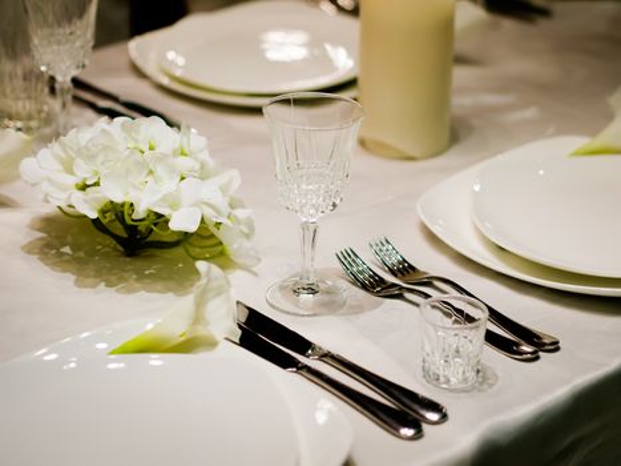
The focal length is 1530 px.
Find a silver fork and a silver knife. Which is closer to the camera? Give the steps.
Silver fork: pixel (398, 293), depth ~ 118.4 cm
Silver knife: pixel (343, 365), depth ~ 106.8 cm
Compare the depths: 106.8 < 118.4
Answer: silver knife
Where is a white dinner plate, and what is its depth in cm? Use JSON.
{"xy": [157, 76], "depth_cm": 163.6}
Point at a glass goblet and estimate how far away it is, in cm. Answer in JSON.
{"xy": [311, 185], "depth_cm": 115.6}
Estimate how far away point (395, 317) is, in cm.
115.3
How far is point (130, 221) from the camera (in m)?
1.198
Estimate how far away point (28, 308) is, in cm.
115.7
